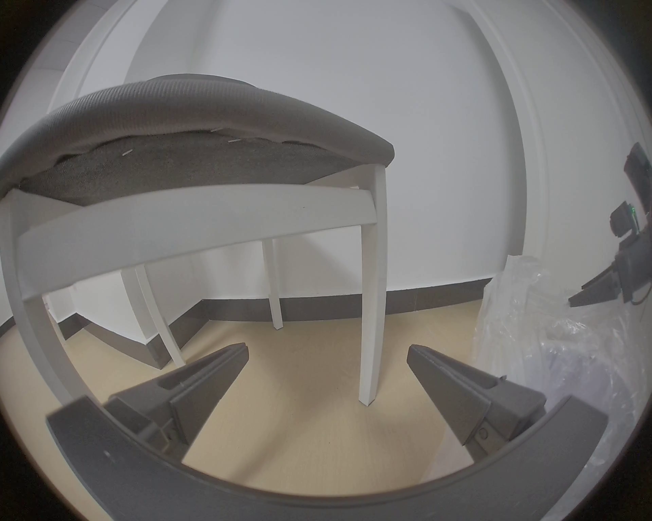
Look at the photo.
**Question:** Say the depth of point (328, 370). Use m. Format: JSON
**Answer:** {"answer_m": 0.394}

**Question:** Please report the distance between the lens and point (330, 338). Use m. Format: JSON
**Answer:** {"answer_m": 0.510}

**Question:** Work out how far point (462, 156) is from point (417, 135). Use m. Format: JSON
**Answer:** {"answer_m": 0.184}

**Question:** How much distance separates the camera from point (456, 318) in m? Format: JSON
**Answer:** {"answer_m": 0.521}

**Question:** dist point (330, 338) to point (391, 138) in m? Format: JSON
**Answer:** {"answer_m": 0.642}

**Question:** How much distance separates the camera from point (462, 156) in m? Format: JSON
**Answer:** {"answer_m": 0.463}

